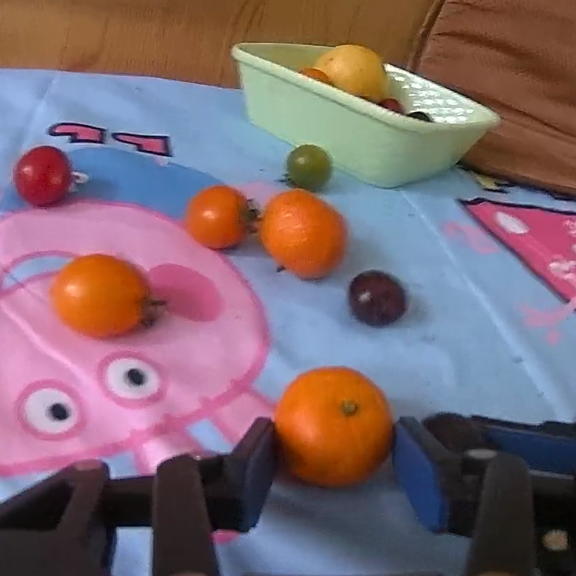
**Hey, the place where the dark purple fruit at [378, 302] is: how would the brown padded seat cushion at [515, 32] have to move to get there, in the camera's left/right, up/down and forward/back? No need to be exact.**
Left 17 cm, then down 30 cm, then back 27 cm.

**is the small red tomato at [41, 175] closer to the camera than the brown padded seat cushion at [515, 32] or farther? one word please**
Closer.

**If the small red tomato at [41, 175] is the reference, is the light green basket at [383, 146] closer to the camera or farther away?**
Farther.

